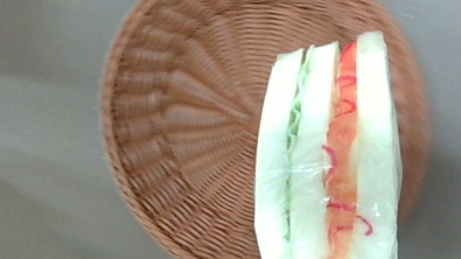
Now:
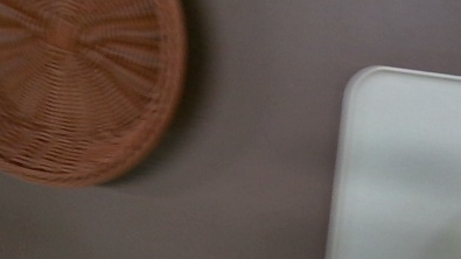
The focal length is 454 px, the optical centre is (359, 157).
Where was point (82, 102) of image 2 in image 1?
hidden
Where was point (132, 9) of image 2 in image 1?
hidden
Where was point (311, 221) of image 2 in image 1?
out of view
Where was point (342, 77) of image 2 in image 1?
out of view
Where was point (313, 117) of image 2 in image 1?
out of view
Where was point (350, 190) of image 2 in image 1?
out of view
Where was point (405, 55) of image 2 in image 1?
out of view
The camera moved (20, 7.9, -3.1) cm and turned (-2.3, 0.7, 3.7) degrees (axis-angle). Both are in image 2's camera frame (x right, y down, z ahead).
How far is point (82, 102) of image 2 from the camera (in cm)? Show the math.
In image 1: hidden, so can't triangulate
Estimated depth ≈ 46.6 cm
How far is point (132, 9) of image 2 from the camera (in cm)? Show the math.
In image 1: hidden, so can't triangulate
Estimated depth ≈ 43.5 cm
